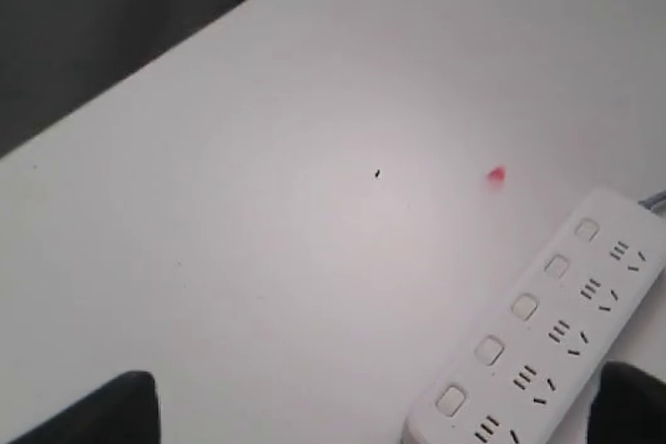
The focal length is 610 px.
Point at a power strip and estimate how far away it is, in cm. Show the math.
Position in the image: (480, 424)
Edge pixels: (496, 307), (587, 378)
Size in pixels = sqrt((587 - 496)**2 + (378 - 307)**2) = 115 px
True size ~ 6.8 cm
Distance from the camera = focal length * true size / size in pixels = 610 * 6.8 / 115 = 36.1 cm
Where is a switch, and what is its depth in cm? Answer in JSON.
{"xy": [453, 398], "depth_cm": 35.4}
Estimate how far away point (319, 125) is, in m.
0.511
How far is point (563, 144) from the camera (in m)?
0.532
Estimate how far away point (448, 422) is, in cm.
34.5
